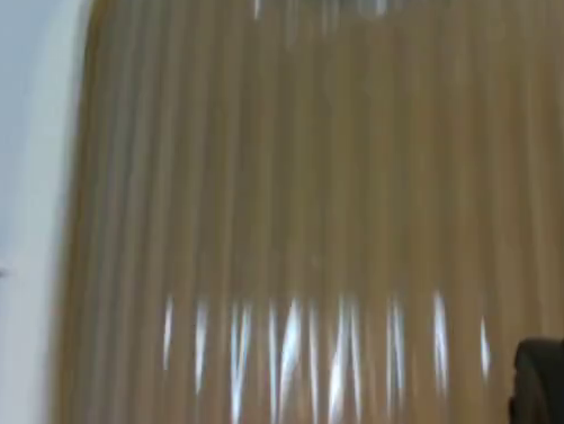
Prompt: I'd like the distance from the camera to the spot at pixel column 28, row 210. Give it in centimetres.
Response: Approximately 40.9 centimetres.

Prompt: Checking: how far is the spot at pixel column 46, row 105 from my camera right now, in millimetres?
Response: The camera is 404 millimetres from the spot at pixel column 46, row 105.

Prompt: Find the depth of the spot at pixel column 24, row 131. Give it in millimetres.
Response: 401 millimetres or so.

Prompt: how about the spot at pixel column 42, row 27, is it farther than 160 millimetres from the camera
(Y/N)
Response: Y

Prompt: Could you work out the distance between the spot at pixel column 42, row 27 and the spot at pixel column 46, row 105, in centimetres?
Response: 4.4 centimetres or so.

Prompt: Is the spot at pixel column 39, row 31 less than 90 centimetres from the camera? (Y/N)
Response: Y

